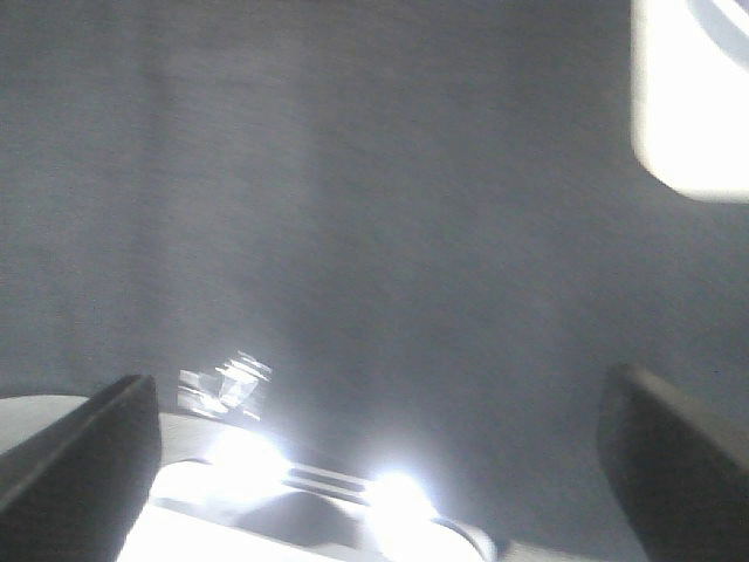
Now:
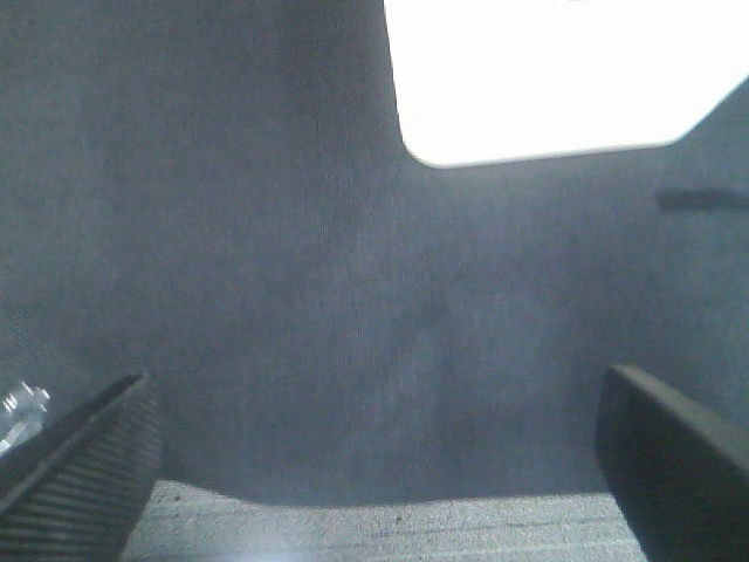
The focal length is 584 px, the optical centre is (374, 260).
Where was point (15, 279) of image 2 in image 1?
[235, 247]
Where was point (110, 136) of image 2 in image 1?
[322, 109]
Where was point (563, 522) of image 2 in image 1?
out of view
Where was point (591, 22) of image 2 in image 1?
out of view
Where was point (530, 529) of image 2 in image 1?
out of view
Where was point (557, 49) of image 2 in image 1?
out of view
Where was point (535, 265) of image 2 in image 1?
out of view
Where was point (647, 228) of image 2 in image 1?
out of view
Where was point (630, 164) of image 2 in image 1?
out of view
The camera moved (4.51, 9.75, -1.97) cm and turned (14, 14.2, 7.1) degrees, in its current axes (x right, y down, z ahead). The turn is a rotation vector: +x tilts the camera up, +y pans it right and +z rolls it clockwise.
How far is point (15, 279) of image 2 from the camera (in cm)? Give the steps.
Match in image 1: (235, 247)
Lens distortion: small
With the camera's turn undone = (235, 247) rotated by (-14, -14.2, -7.1) degrees = (70, 428)
Parallax in y = 428 - 279 = 149 px
Pixels from centre = 428 - 260 = 168 px
Depth = (focal length * move down - pixels from centre * move ahead) / parallax = (584 * 9.75 - 168 * (-1.97)) / 149 = (5694 - (-330.96)) / 149 = 6024.96 / 149 = 40.4 cm
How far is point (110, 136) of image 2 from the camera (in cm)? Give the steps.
Match in image 1: (322, 109)
Lens distortion: small
With the camera's turn undone = (322, 109) rotated by (-14, -14.2, -7.1) degrees = (163, 268)
Parallax in y = 268 - 136 = 132 px
Pixels from centre = 268 - 260 = 8 px
Depth = (focal length * move down - pixels from centre * move ahead) / parallax = (584 * 9.75 - 8 * (-1.97)) / 132 = (5694 - (-15.76)) / 132 = 5709.76 / 132 = 43.3 cm
